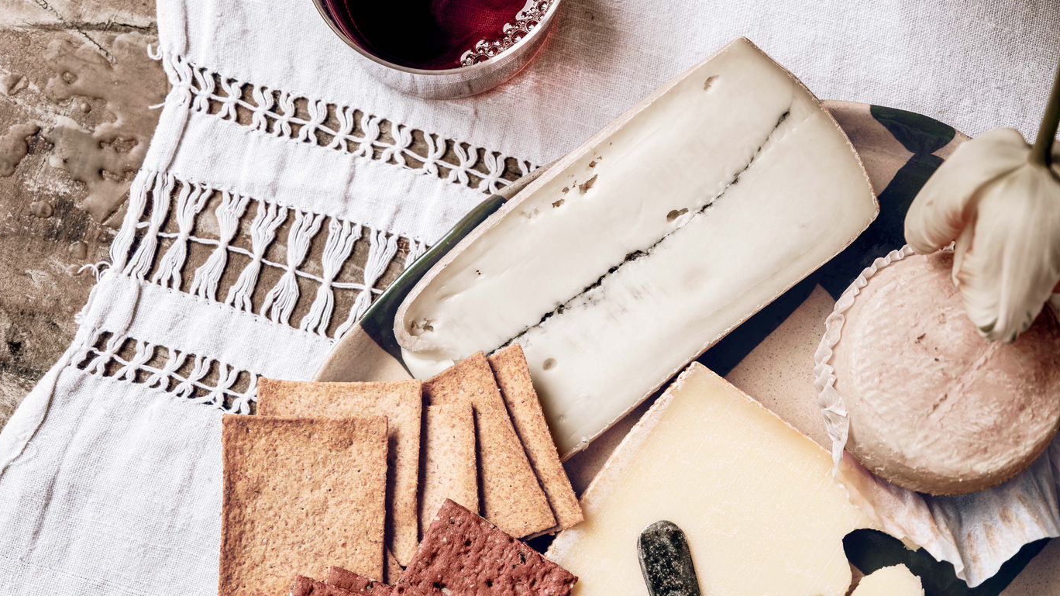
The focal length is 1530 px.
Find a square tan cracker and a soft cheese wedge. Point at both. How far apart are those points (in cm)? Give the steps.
Square tan cracker: pixel (301, 502), depth ≈ 47.4 cm
Soft cheese wedge: pixel (648, 243), depth ≈ 48.2 cm
Difference across the image ≈ 13.5 cm
Depth difference = 48.2 - 47.4 = 0.8 cm
Total distance = √(difference across the image² + depth difference²) = √(13.5² + 0.8²) = 13.5 cm
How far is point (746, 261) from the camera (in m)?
0.477
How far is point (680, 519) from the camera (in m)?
0.474
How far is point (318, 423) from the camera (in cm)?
47.3
